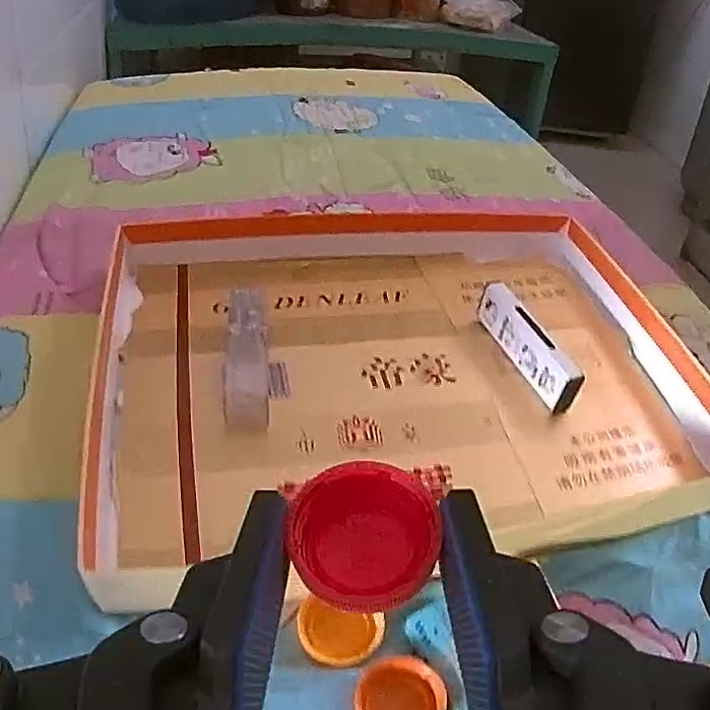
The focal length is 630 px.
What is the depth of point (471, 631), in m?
0.09
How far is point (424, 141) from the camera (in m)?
0.58
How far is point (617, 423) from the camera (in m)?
0.31
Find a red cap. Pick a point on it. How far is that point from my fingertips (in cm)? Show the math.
Where the fingertips would meet: at (364, 510), depth ≈ 13.1 cm
Red cap: at (365, 534), depth ≈ 12.5 cm
Ahead = object depth − fingertip depth = 12.5 − 13.1 = -0.6 cm
Right of the fingertips ≈ 0.0 cm
Down from the fingertips ≈ 0.4 cm
Total distance = √(ahead² + right² + down²) = √((-0.6)² + 0.0² + 0.4²) = 0.7 cm
